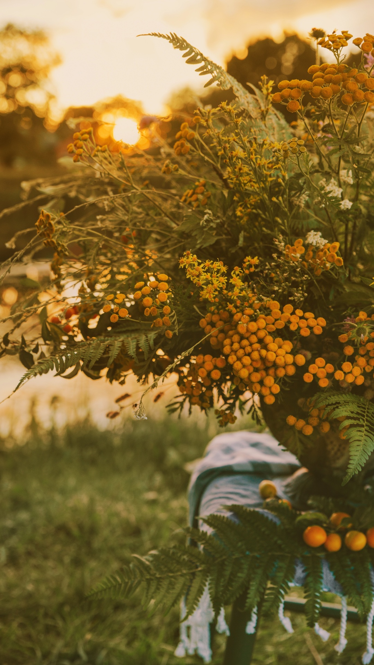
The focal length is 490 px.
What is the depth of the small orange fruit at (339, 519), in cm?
83.7
